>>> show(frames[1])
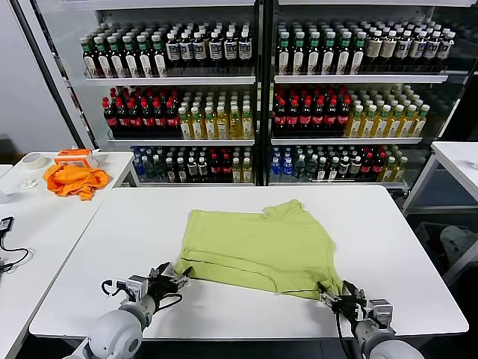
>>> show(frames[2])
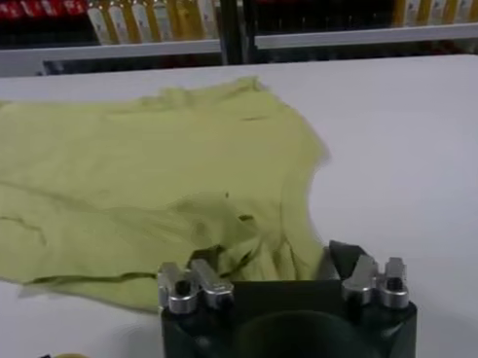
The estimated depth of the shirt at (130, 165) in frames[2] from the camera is 13.6 in.
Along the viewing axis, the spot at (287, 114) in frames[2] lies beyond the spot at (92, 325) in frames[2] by 7.4 in.
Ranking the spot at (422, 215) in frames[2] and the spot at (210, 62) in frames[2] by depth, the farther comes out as the spot at (210, 62) in frames[2].
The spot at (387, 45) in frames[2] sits 42.5 in from the camera.
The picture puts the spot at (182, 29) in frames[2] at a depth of 41.6 in.
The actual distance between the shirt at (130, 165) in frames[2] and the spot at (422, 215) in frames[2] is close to 11.1 in.
